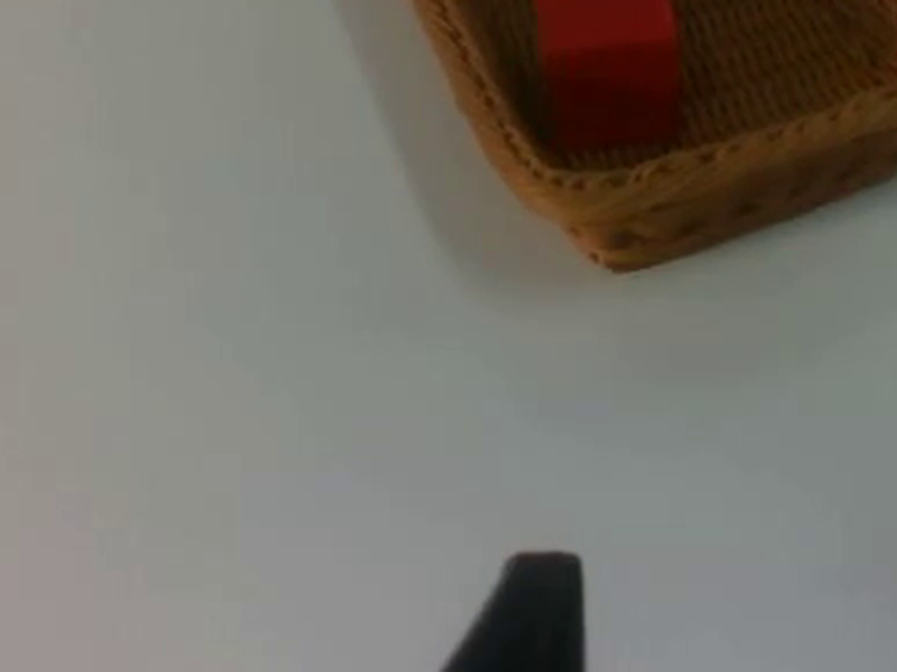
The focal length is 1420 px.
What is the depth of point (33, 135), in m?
0.58
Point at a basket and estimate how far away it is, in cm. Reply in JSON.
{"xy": [847, 22], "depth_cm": 57.9}
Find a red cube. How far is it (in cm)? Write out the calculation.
Location: (608, 40)
Opposite edges: (540, 61), (674, 48)
Span in pixels = sqrt((674 - 540)^2 + (61 - 48)^2) = 135 px
Real span: about 4.8 cm
Distance from the camera = focal length * real span / span in pixels = 1420 * 4.8 / 135 = 50.5 cm
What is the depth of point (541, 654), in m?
0.10
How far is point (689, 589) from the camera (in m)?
0.43
